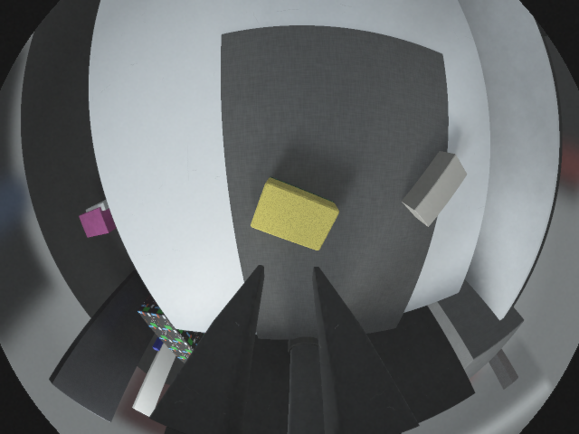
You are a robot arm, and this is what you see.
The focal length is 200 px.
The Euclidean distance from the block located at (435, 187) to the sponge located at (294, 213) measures 22 centimetres.
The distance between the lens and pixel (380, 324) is 42 centimetres.
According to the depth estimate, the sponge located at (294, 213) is 26 centimetres from the camera.
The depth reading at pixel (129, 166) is 28 centimetres.
